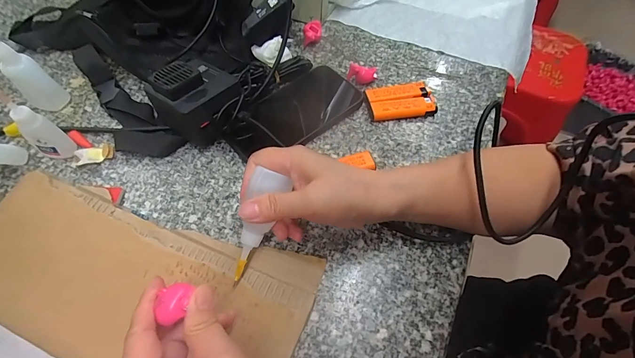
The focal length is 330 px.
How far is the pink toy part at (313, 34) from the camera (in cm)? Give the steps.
Edges: (312, 20), (312, 43)
Real span ≈ 3.3 cm
Apparent span = 43 - 20 = 23 px
Depth = focal length * real span / apparent span = 330 * 3.3 / 23 = 47.3 cm
